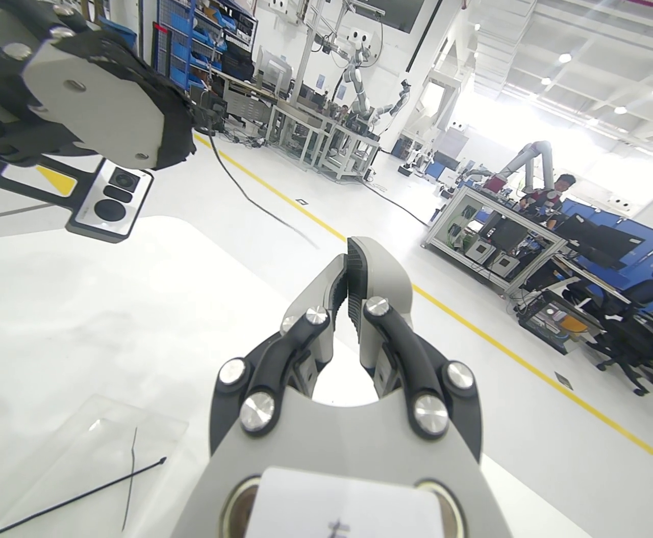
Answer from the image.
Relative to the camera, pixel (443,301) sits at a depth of 223 centimeters.
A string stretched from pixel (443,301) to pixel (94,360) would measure 236 centimeters.
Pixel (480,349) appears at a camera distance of 182 centimeters.
